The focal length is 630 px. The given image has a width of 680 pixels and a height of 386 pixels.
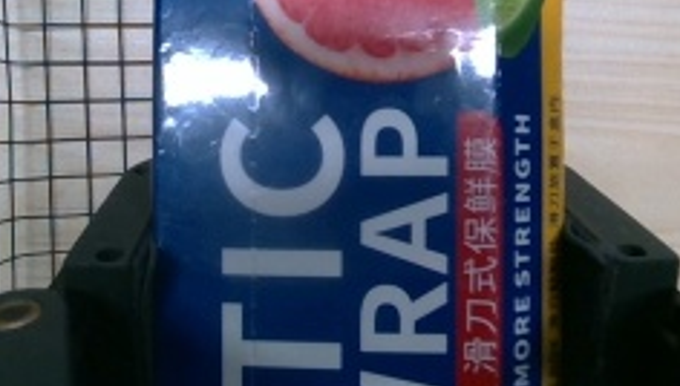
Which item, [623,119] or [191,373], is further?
[623,119]

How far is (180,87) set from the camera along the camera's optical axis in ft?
0.24

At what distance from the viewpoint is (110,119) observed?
209 mm

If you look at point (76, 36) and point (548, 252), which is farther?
point (76, 36)

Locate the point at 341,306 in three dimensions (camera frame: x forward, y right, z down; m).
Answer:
(0.077, 0.000, 0.014)

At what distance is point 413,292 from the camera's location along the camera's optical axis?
0.08 m

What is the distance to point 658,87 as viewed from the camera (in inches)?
9.56

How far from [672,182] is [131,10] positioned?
0.21m

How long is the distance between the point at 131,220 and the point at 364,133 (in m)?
0.03

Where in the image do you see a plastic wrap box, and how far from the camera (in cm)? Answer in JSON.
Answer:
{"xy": [358, 171], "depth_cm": 7.6}

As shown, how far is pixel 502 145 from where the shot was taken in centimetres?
7.7

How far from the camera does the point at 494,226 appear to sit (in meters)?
0.08

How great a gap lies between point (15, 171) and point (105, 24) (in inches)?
2.34

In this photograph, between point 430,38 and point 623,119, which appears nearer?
point 430,38

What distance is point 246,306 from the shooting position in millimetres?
76

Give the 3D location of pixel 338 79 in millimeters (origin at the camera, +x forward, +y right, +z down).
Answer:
(75, 0, -14)

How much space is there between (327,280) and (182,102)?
1.10 inches

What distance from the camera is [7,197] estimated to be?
0.21 metres
